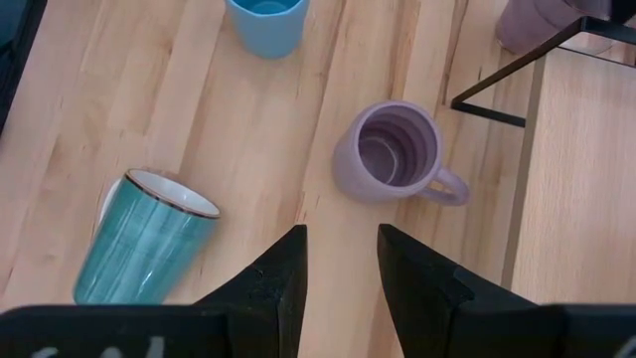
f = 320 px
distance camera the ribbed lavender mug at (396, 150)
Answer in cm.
Approximately 35.9 cm.
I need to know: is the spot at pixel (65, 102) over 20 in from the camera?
No.
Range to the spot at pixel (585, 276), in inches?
Approximately 9.4 in.
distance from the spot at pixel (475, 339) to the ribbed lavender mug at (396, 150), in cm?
Approximately 31.8 cm.
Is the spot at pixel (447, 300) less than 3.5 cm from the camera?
No.
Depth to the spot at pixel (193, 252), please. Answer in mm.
Approximately 300 mm.
